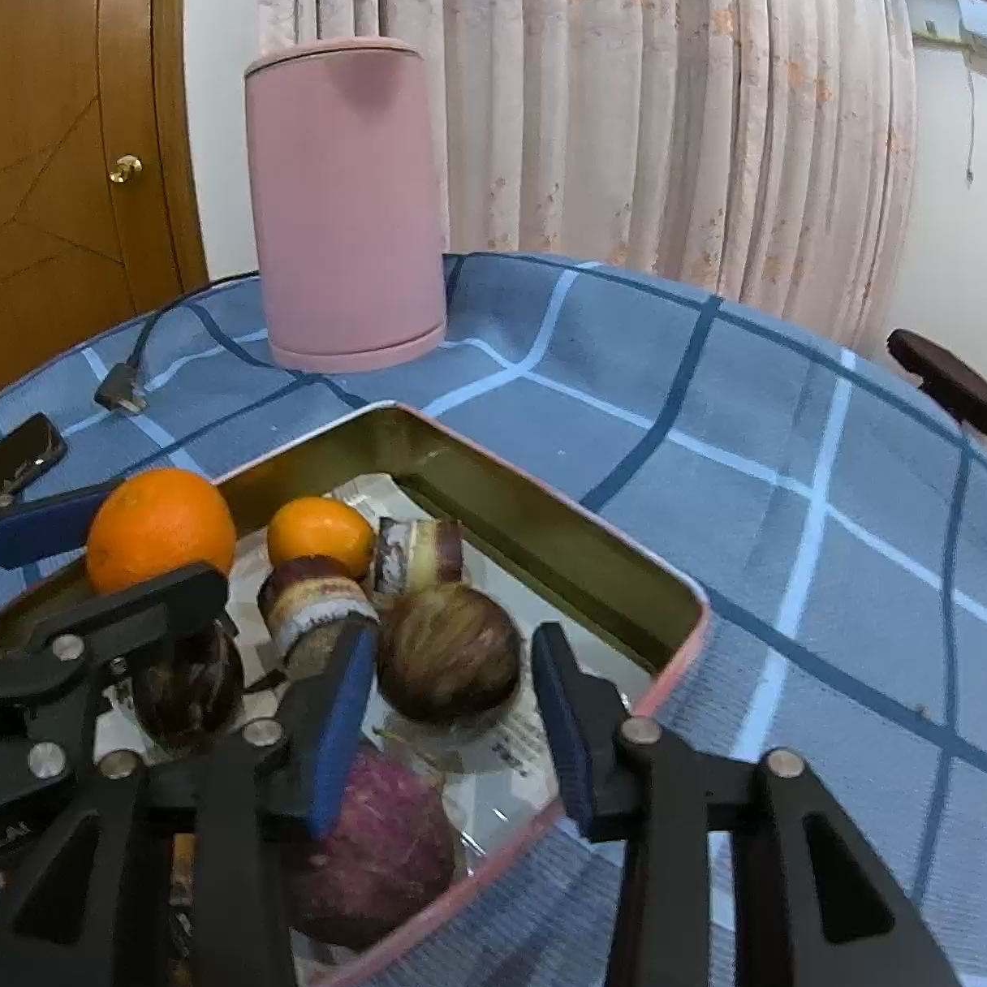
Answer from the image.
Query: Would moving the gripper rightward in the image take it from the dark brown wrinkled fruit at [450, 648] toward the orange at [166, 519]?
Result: no
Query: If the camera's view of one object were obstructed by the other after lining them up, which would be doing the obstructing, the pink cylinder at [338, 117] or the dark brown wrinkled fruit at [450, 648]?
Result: the dark brown wrinkled fruit
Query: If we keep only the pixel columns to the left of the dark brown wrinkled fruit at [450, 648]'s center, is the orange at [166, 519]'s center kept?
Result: yes
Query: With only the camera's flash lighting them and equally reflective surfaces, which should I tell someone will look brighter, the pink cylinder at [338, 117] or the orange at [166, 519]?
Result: the orange
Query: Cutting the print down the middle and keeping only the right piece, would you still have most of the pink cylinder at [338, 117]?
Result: no
